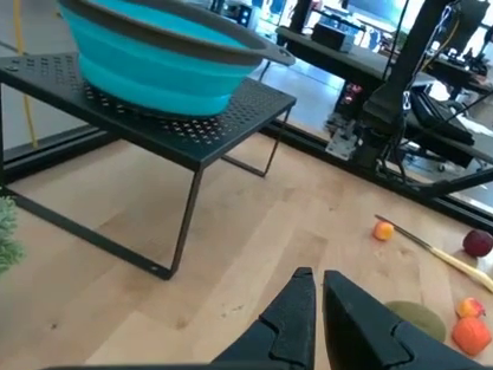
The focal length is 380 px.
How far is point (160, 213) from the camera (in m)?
0.458
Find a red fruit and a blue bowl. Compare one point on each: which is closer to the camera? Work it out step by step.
Red fruit: pixel (479, 240), depth ≈ 64.1 cm
Blue bowl: pixel (168, 57), depth ≈ 28.9 cm
Depths: 28.9 < 64.1
Closer to the camera: blue bowl
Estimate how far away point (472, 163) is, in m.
1.126
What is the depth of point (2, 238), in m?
0.232
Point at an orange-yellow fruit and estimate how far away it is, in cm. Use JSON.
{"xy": [471, 332], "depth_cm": 43.1}
